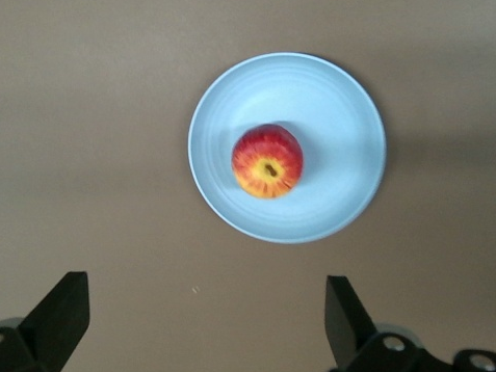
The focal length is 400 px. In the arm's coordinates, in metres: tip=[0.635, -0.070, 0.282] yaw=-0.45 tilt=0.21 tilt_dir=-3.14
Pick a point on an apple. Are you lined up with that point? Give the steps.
Apple: pixel (266, 161)
Where the gripper would land: (266, 170)
Error right in the image ≈ 0.001 m
Error up in the image ≈ 0.009 m
Image right, in the arm's axes = (cos(yaw), sin(yaw)) = (cos(-0.45), sin(-0.45)) = (0.900, -0.435)
Image up, in the arm's axes = (-sin(yaw), cos(yaw)) = (0.435, 0.900)
Move = error right × image right + error up × image up = 0.001 × (0.900, -0.435) + 0.009 × (0.435, 0.900) = (0.005, 0.008) m
Goal = tip + move = (0.635, -0.070) + (0.005, 0.008) = (0.640, -0.062) m
Distance to move = √(0.005² + 0.008²) = 0.009 m
Lined up (within 0.02 m)? 0.009 < 0.02, so yes
